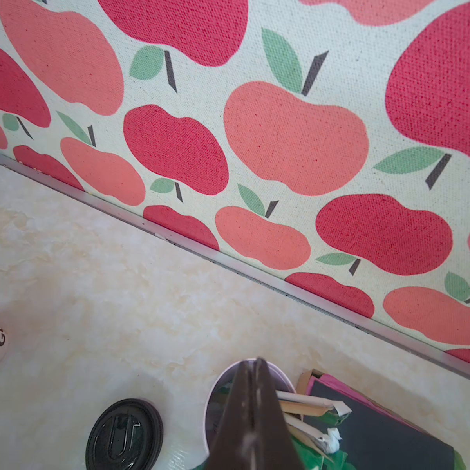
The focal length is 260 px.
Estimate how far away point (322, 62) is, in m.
0.266
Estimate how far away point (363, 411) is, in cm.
38.1
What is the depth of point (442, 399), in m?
0.450
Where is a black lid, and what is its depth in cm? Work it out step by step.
Location: (125, 439)
Edge pixels: (90, 434), (162, 434)
Apparent span = 162 - 90 = 72 px
Actual span ≈ 8.8 cm
Distance = focal length · actual span / apparent span = 260 · 8.8 / 72 = 31.8 cm
